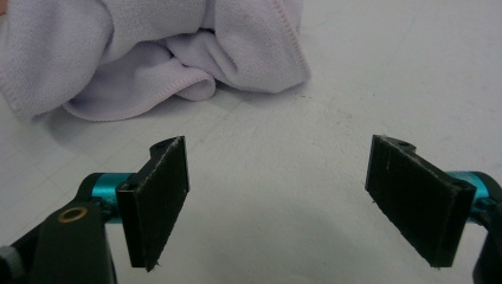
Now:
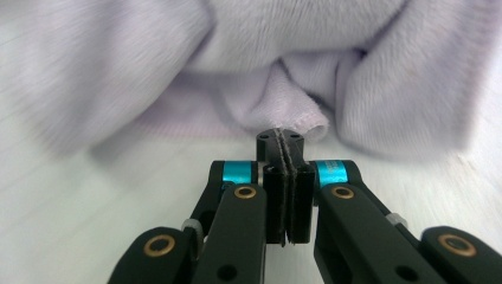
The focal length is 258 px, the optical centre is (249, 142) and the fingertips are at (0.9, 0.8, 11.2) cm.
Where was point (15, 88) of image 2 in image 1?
out of view
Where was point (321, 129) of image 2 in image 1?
[207, 84]
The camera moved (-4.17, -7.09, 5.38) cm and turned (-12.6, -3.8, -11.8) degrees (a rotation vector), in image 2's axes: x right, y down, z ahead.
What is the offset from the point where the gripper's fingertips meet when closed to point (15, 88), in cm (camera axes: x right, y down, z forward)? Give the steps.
Same point in image 1: out of view, so can't triangulate
Depth ≈ 14.3 cm
Right of the camera ≈ -13.1 cm
Down from the camera ≈ -3.1 cm
Offset = (right, down, depth) − fingertips = (-13.1, -3.1, 14.3) − (0.9, 0.8, 11.2) = (-14.0, -3.9, 3.1) cm
Between the fingers? no
